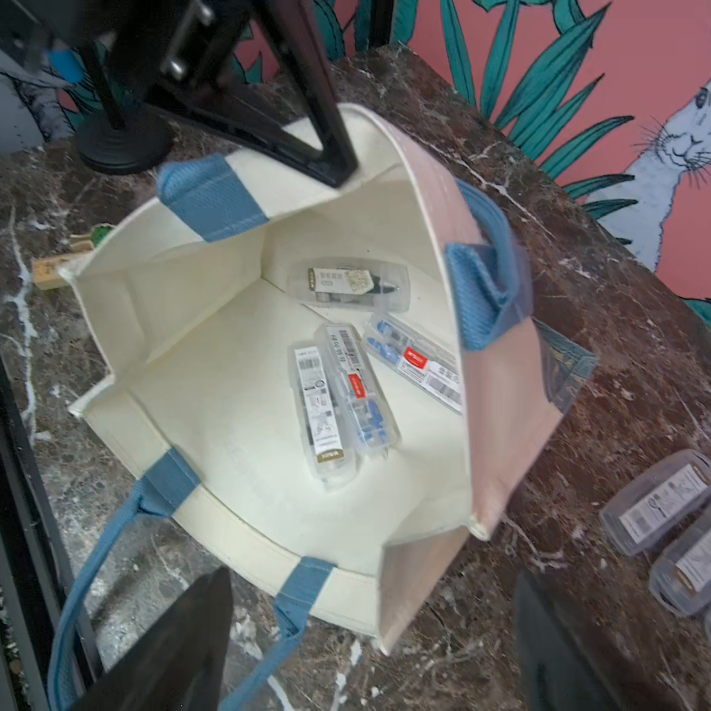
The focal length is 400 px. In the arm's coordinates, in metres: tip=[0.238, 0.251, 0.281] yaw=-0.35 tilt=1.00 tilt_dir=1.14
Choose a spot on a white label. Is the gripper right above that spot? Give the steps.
White label: pixel (664, 505)
Where the gripper would land: (336, 606)
Gap right in the picture ≈ 0.311 m
Gap up in the picture ≈ 0.082 m
Picture right, in the arm's axes = (cos(yaw), sin(yaw)) = (cos(-0.35), sin(-0.35)) = (0.939, -0.343)
Picture up, in the arm's axes = (-sin(yaw), cos(yaw)) = (0.343, 0.939)
Move = gap right × picture right + gap up × picture up = 0.311 × (0.939, -0.343) + 0.082 × (0.343, 0.939) = (0.320, -0.030) m
New position = tip + move = (0.238, 0.251) + (0.320, -0.030) = (0.558, 0.221) m
Length of the move = √(0.320² + (-0.030)²) = 0.321 m
Lined up (within 0.02 m)? 0.321 ≥ 0.02, so no
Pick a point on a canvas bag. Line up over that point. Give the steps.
Canvas bag: pixel (194, 319)
Where the gripper would land: (336, 606)
Gap right in the picture ≈ -0.129 m
Gap up in the picture ≈ 0.195 m
Picture right, in the arm's axes = (cos(yaw), sin(yaw)) = (cos(-0.35), sin(-0.35)) = (0.939, -0.343)
Picture up, in the arm's axes = (-sin(yaw), cos(yaw)) = (0.343, 0.939)
Move = gap right × picture right + gap up × picture up = -0.129 × (0.939, -0.343) + 0.195 × (0.343, 0.939) = (-0.054, 0.227) m
New position = tip + move = (0.238, 0.251) + (-0.054, 0.227) = (0.184, 0.478) m
Length of the move = √((-0.054)² + 0.227²) = 0.233 m
Lined up to begin with (within 0.02 m)? 0.233 ≥ 0.02, so no
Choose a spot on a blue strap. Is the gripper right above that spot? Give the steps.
Blue strap: pixel (202, 191)
Where the gripper would land: (336, 606)
Gap right in the picture ≈ -0.075 m
Gap up in the picture ≈ 0.150 m
Picture right, in the arm's axes = (cos(yaw), sin(yaw)) = (cos(-0.35), sin(-0.35)) = (0.939, -0.343)
Picture up, in the arm's axes = (-sin(yaw), cos(yaw)) = (0.343, 0.939)
Move = gap right × picture right + gap up × picture up = -0.075 × (0.939, -0.343) + 0.150 × (0.343, 0.939) = (-0.019, 0.167) m
New position = tip + move = (0.238, 0.251) + (-0.019, 0.167) = (0.219, 0.418) m
Length of the move = √((-0.019)² + 0.167²) = 0.168 m
Lined up (within 0.02 m)? 0.168 ≥ 0.02, so no
